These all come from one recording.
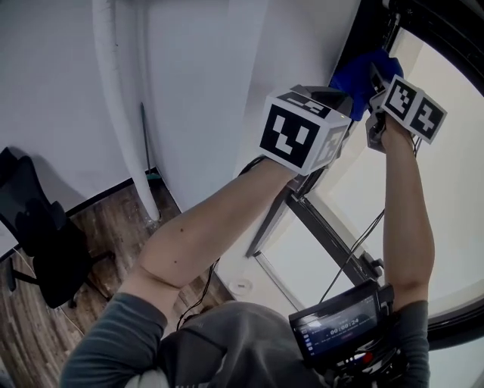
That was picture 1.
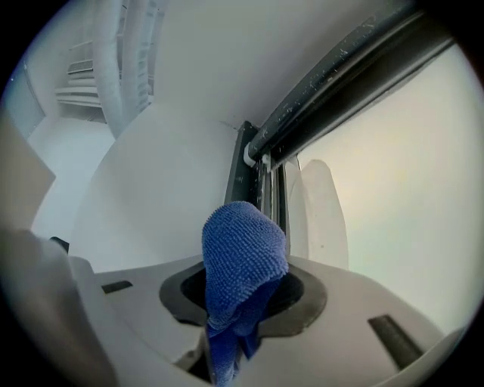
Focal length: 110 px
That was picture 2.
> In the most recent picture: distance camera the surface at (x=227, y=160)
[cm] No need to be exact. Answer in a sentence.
The camera is 23cm from the surface at (x=227, y=160).
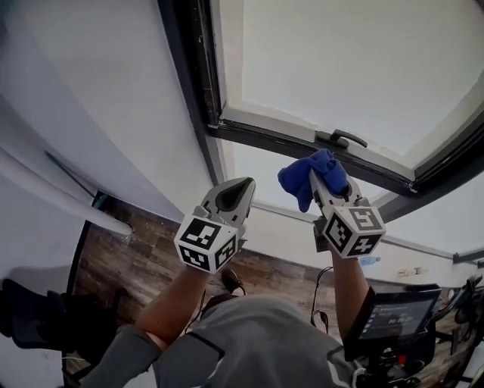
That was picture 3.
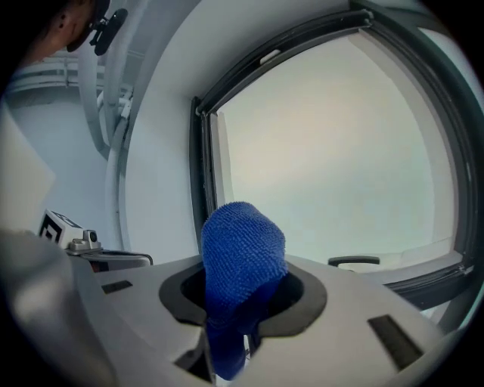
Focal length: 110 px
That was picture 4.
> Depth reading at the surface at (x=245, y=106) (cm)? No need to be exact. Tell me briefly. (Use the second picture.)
Somewhere near 22cm.
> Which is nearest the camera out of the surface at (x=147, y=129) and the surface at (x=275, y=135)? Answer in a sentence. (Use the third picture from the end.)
The surface at (x=275, y=135) is nearer the lens.
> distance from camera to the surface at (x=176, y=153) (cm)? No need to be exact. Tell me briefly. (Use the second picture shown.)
Somewhere near 19cm.
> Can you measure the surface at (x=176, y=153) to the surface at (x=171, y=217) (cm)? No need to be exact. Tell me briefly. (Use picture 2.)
Somewhere around 12cm.
